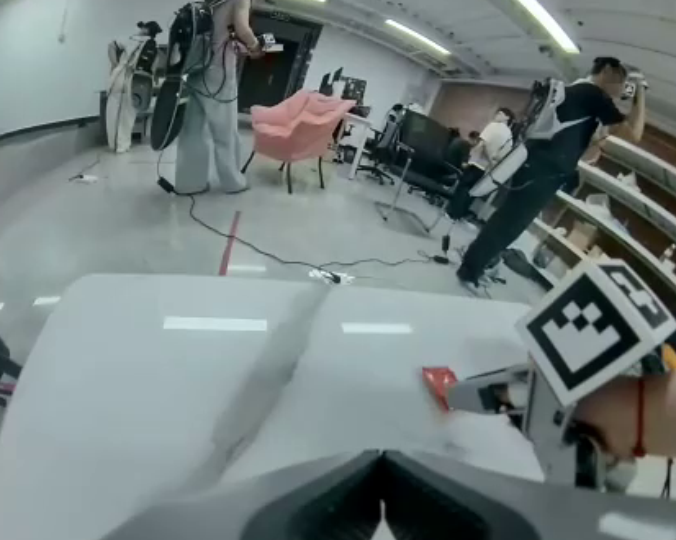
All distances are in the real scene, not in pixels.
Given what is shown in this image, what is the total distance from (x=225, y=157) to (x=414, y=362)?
183.6cm

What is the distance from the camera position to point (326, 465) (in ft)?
0.23

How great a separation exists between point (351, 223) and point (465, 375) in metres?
1.66

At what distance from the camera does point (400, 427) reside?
216mm

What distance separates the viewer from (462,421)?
234 millimetres

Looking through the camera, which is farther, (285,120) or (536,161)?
(285,120)

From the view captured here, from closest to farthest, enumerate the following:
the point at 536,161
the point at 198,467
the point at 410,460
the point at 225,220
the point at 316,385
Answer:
1. the point at 410,460
2. the point at 198,467
3. the point at 316,385
4. the point at 536,161
5. the point at 225,220

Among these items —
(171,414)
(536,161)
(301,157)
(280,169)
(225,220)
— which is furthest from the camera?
(280,169)

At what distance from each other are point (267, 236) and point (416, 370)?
1250 mm

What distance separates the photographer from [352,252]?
1485 mm

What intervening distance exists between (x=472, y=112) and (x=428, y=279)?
4675 mm

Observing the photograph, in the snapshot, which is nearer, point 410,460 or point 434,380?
point 410,460

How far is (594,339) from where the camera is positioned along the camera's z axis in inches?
3.35

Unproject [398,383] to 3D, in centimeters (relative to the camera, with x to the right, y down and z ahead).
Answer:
(7.1, 13.5, 26.6)

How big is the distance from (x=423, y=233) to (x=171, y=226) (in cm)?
192.5

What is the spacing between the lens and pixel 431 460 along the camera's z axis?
0.07 metres

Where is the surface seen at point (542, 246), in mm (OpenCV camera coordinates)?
(2346, -399, 2345)

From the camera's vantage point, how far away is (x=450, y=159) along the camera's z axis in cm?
335.2

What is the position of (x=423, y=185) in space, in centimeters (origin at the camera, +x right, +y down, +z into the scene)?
(66.5, -70.6, 194.0)

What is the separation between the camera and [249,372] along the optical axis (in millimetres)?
236

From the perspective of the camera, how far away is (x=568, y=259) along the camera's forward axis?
220.0 centimetres

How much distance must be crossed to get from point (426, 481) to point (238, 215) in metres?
1.66

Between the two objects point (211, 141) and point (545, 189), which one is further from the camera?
point (211, 141)
